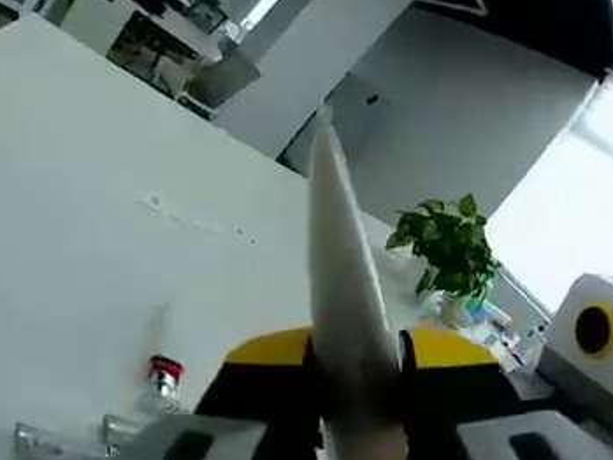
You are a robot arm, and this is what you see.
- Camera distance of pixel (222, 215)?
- 0.77 metres
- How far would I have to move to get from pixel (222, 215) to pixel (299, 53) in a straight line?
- 2.39 metres
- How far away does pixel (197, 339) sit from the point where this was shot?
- 0.46 metres
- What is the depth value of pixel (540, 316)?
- 1.97 metres
